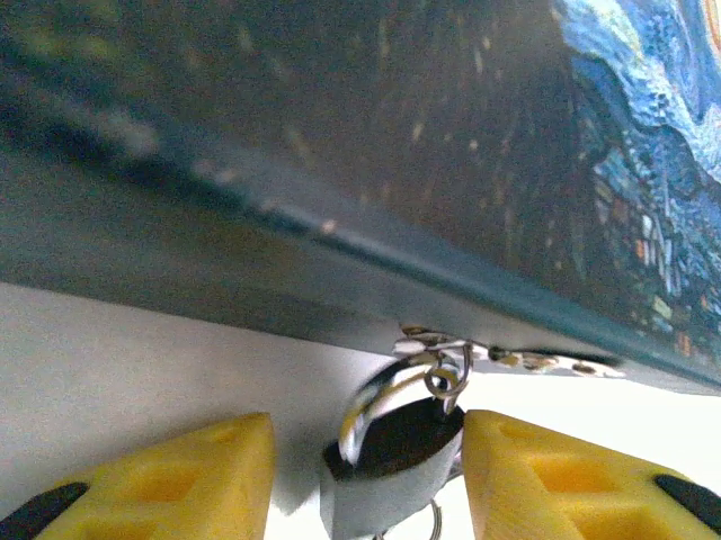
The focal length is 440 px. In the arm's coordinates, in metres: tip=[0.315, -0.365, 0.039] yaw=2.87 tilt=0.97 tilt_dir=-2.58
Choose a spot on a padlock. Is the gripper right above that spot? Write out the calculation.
Padlock: pixel (390, 479)
Spot straight below the gripper: (368, 434)
Error right in the image ≈ -0.001 m
Error up in the image ≈ -0.008 m
Image right, in the arm's axes = (cos(yaw), sin(yaw)) = (cos(2.87), sin(2.87)) = (-0.963, 0.268)
Image up, in the arm's axes = (-sin(yaw), cos(yaw)) = (-0.268, -0.963)
Move = error right · image right + error up · image up = -0.001 · (-0.963, 0.268) + (-0.008) · (-0.268, -0.963) = (0.003, 0.007) m
Target = tip + move = (0.315, -0.365) + (0.003, 0.007) = (0.318, -0.358) m
Length of the move = √(0.003² + 0.007²) = 0.008 m
Lined up (within 0.02 m)? 0.008 < 0.02, so yes
